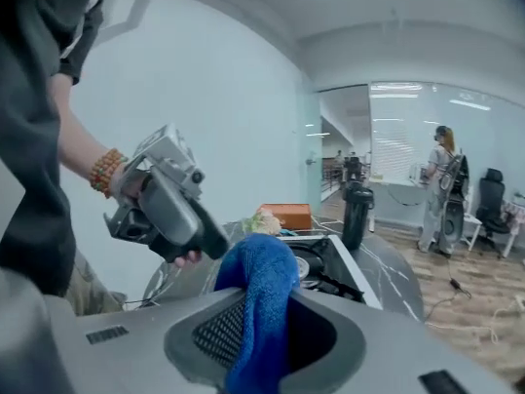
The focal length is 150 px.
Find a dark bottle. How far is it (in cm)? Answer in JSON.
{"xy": [356, 214], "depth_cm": 41.5}
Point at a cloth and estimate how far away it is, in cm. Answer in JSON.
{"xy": [258, 301], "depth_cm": 8.4}
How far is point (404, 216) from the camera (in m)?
1.862
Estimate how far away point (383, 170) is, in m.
2.076
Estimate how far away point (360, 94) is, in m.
2.039
